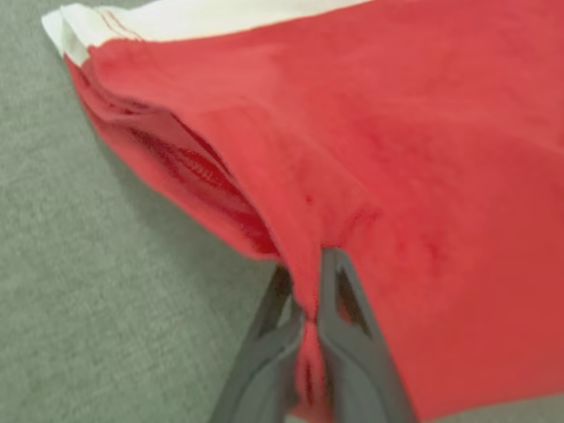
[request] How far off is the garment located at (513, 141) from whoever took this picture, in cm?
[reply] 15.9 cm
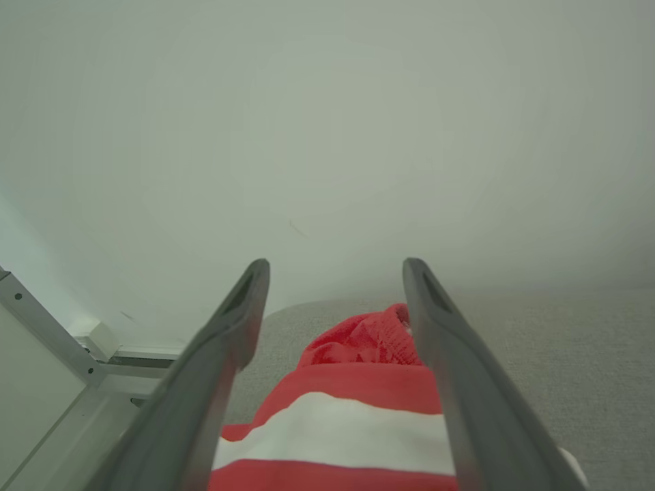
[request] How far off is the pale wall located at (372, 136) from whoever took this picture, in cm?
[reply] 40.6 cm
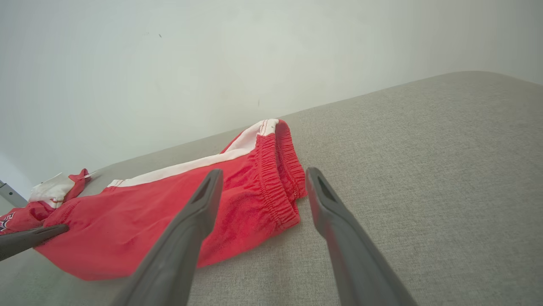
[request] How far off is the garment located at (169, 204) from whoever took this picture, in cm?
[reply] 26.5 cm
